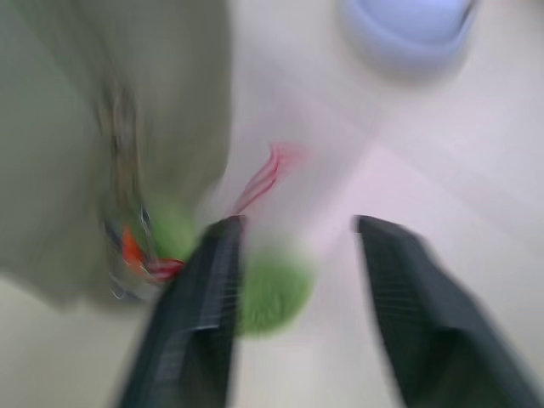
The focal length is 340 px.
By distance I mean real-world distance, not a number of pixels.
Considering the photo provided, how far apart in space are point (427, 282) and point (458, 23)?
229mm

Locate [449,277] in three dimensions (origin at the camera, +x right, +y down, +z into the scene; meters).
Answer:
(0.037, 0.015, 0.067)

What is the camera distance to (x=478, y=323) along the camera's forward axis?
0.061m

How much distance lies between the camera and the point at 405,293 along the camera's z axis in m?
0.068

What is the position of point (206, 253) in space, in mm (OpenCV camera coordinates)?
(-13, 11, 73)

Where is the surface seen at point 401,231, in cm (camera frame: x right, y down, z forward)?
(3.3, 0.7, 8.2)

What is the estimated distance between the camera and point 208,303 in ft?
0.203

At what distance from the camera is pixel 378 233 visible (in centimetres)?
8.6

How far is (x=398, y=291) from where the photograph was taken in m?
0.071

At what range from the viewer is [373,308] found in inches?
3.38

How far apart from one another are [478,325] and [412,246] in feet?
0.066

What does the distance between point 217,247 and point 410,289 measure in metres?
0.041

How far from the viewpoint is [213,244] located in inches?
2.99

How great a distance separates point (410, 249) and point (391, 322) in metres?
0.017

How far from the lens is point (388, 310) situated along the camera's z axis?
0.246 ft

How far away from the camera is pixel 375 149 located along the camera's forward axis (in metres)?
0.214
